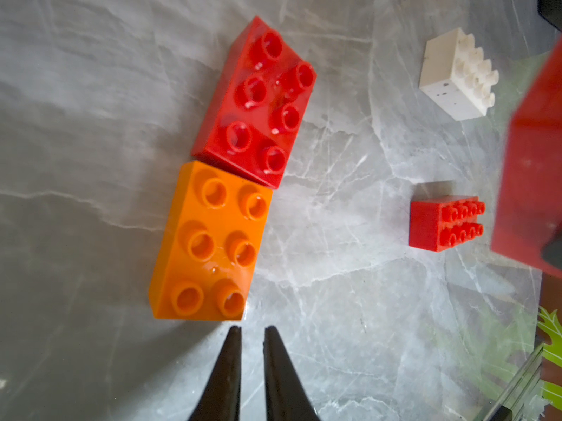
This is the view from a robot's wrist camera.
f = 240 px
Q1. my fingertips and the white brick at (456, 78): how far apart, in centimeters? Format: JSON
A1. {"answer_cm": 20}

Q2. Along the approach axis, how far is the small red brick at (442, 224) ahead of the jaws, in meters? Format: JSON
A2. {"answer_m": 0.08}

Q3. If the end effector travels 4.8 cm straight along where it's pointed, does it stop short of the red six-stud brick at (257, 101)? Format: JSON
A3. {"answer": false}

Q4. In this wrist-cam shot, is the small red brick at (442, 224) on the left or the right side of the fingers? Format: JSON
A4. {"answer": "right"}

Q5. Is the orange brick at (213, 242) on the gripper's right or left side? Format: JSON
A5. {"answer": "left"}

